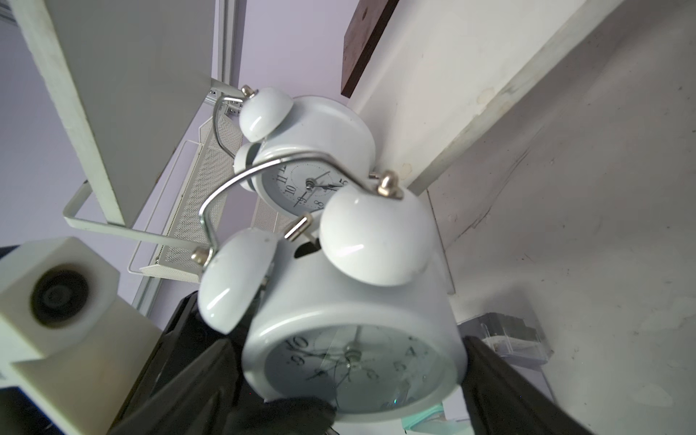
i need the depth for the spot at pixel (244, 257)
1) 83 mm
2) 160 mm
1
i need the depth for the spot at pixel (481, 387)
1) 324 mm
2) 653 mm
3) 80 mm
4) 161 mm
3
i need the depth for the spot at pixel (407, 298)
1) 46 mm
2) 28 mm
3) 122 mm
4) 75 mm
4
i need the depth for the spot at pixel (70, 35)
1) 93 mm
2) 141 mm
1
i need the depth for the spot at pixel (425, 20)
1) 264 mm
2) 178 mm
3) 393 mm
2
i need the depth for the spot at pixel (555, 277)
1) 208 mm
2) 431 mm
1
